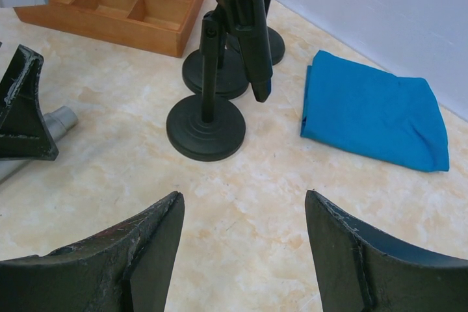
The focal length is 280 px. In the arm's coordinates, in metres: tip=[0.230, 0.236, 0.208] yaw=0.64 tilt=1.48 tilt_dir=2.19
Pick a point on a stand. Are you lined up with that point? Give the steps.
Stand: pixel (205, 121)
Where the gripper would land, going straight down: (213, 278)
Error right in the picture ≈ -0.029 m
Error up in the picture ≈ 0.195 m
Picture right, in the arm's axes = (cos(yaw), sin(yaw)) = (cos(0.64), sin(0.64)) = (0.802, 0.597)
Picture up, in the arm's axes = (-sin(yaw), cos(yaw)) = (-0.597, 0.802)
Move = error right × picture right + error up × picture up = -0.029 × (0.802, 0.597) + 0.195 × (-0.597, 0.802) = (-0.140, 0.139) m
New position = tip + move = (0.230, 0.236) + (-0.140, 0.139) = (0.090, 0.375) m
Distance to move = √((-0.140)² + 0.139²) = 0.197 m
Lined up (within 0.02 m)? 0.197 ≥ 0.02, so no
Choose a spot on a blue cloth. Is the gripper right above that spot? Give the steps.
Blue cloth: pixel (372, 115)
Where the gripper would land, going straight down: (213, 278)
Error right in the picture ≈ 0.239 m
Error up in the picture ≈ 0.256 m
Picture right, in the arm's axes = (cos(yaw), sin(yaw)) = (cos(0.64), sin(0.64)) = (0.802, 0.597)
Picture up, in the arm's axes = (-sin(yaw), cos(yaw)) = (-0.597, 0.802)
Move = error right × picture right + error up × picture up = 0.239 × (0.802, 0.597) + 0.256 × (-0.597, 0.802) = (0.039, 0.348) m
New position = tip + move = (0.230, 0.236) + (0.039, 0.348) = (0.269, 0.584) m
Distance to move = √(0.039² + 0.348²) = 0.350 m
Lined up (within 0.02 m)? 0.350 ≥ 0.02, so no
